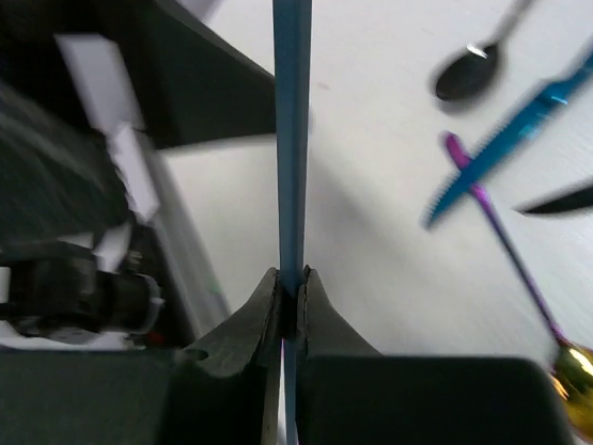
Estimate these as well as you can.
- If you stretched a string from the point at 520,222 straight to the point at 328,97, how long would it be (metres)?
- It comes to 0.203 m.
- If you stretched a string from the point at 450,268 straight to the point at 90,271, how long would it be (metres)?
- It comes to 0.315 m.
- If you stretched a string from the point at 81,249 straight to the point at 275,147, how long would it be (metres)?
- It comes to 0.207 m.
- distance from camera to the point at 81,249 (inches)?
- I'd estimate 15.7 in.
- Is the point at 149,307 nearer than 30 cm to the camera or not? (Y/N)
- N
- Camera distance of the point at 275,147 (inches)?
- Its depth is about 16.2 in.
